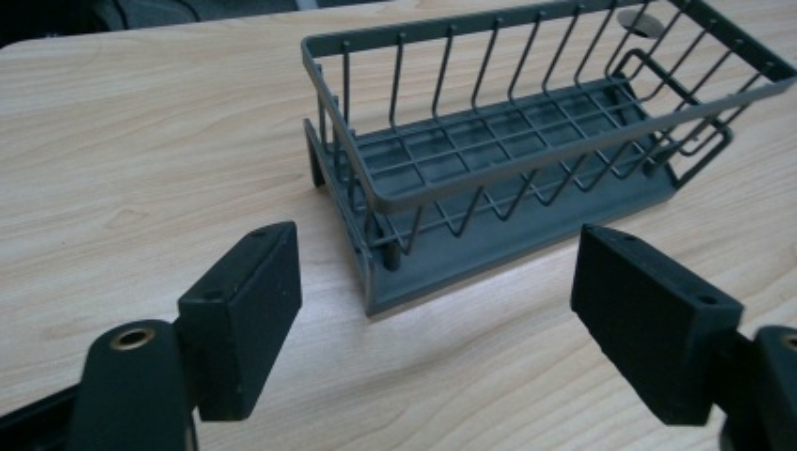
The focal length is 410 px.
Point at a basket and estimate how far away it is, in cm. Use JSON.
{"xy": [521, 121], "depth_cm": 28.1}
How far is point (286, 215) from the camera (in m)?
0.246
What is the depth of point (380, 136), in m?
0.249
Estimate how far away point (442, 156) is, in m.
0.241
